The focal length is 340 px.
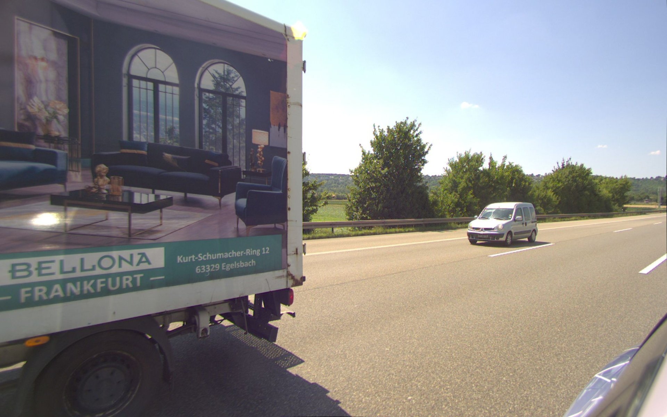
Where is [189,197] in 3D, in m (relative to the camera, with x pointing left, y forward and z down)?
(0.98, 2.44, -0.05)

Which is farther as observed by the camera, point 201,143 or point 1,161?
point 201,143

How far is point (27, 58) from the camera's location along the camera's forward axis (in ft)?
6.12

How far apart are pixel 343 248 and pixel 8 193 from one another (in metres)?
10.8

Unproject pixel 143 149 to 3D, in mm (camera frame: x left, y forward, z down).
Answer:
(1212, 2257, -347)

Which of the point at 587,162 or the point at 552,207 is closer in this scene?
the point at 552,207

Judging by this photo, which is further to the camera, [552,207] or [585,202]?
[585,202]

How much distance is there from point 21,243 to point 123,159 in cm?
66

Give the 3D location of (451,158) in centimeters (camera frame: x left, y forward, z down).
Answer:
(-1272, 3582, -454)

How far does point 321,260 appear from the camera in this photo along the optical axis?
9566mm

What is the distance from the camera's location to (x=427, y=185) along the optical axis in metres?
26.2

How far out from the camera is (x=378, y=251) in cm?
1153

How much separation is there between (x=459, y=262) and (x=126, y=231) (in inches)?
344

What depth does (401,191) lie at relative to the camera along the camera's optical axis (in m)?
25.1

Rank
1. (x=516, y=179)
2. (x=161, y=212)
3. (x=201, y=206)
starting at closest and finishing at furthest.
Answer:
(x=161, y=212), (x=201, y=206), (x=516, y=179)

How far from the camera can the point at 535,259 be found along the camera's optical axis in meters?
10.1

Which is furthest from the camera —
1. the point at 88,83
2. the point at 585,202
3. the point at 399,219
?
the point at 585,202

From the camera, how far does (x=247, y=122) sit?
278 centimetres

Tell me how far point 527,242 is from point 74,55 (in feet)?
52.9

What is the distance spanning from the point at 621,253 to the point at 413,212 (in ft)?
48.2

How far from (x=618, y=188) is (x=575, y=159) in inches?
1202

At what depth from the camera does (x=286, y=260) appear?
31.2ft

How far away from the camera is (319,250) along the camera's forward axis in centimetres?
1177
